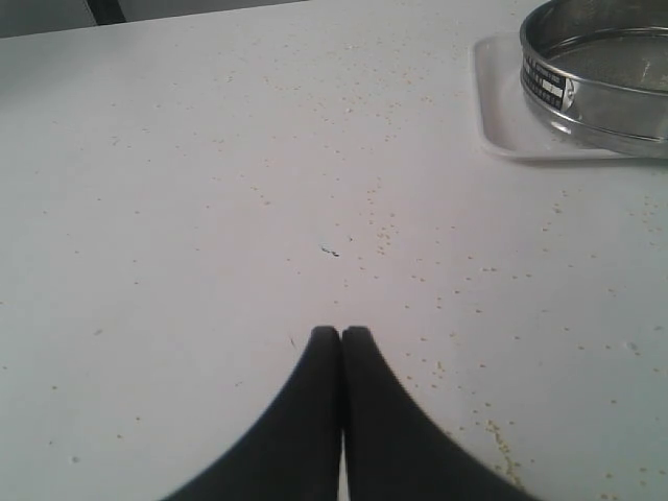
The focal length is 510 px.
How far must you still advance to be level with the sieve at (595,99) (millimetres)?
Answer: 248 mm or so.
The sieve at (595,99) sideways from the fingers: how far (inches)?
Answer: 7 in right.
